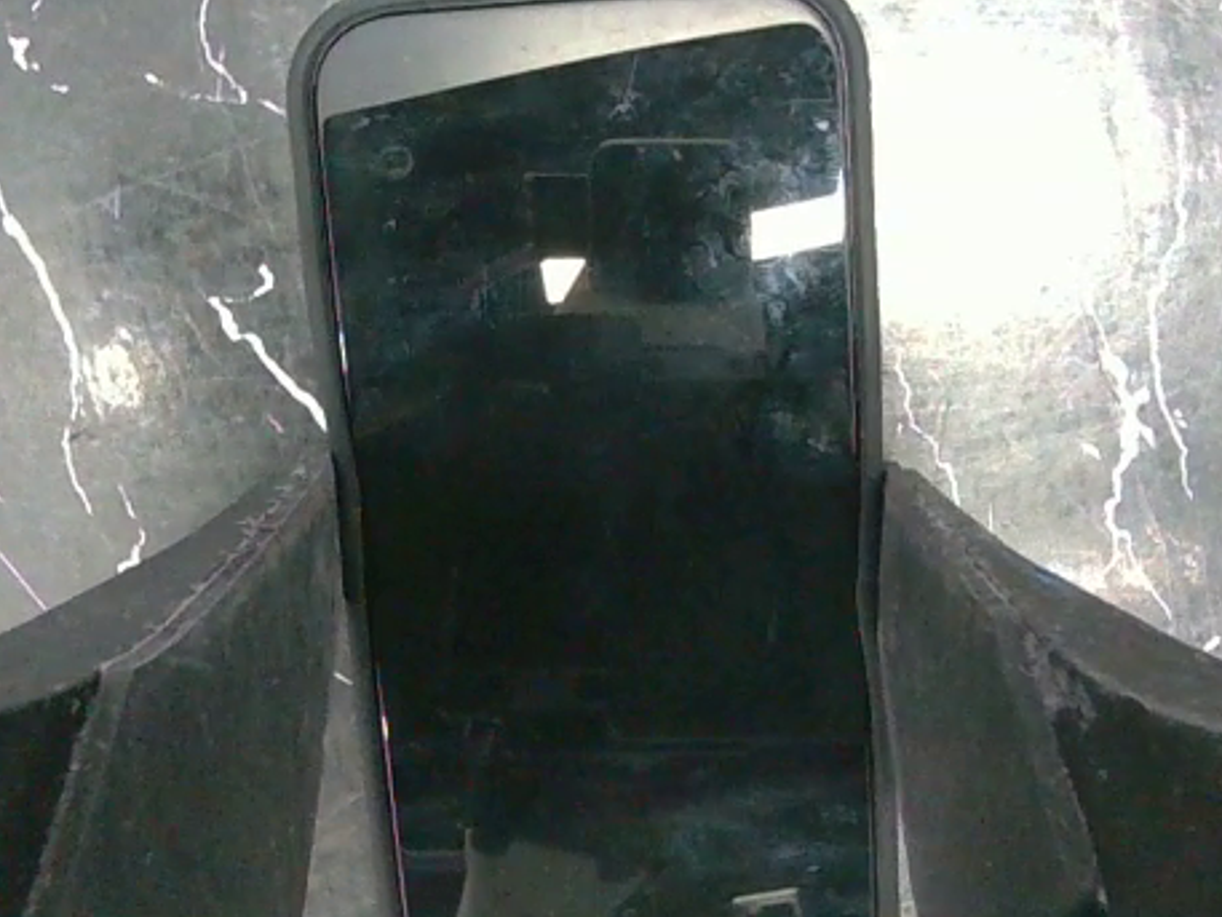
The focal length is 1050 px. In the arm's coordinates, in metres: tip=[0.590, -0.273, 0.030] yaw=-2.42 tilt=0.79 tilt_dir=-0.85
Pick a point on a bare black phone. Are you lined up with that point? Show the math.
Bare black phone: pixel (592, 279)
Going straight down, the gripper lands at: (617, 489)
Offset right in the image: about -0.003 m
Offset up in the image: about 0.030 m
Image right, in the arm's axes = (cos(yaw), sin(yaw)) = (cos(-2.42), sin(-2.42)) = (-0.751, -0.661)
Image up, in the arm's axes = (-sin(yaw), cos(yaw)) = (0.661, -0.751)
Move = offset right * image right + offset up * image up = -0.003 * (-0.751, -0.661) + 0.030 * (0.661, -0.751) = (0.022, -0.021) m
Target = tip + move = (0.590, -0.273) + (0.022, -0.021) = (0.612, -0.294) m
Length of the move = sqrt(0.022^2 + (-0.021)^2) = 0.030 m
Lined up (within 0.02 m)? 0.030 >= 0.02, so no
